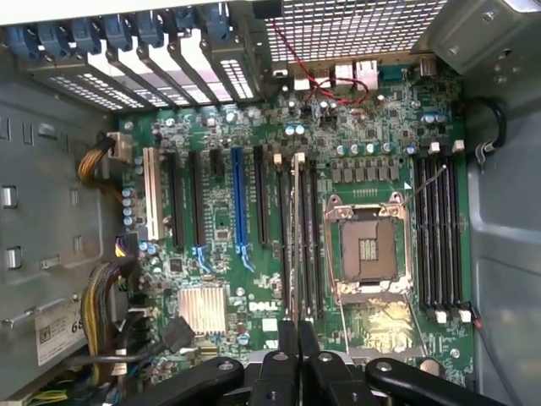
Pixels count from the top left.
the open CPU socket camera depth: 0.31 m
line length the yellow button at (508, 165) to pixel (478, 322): not in this picture
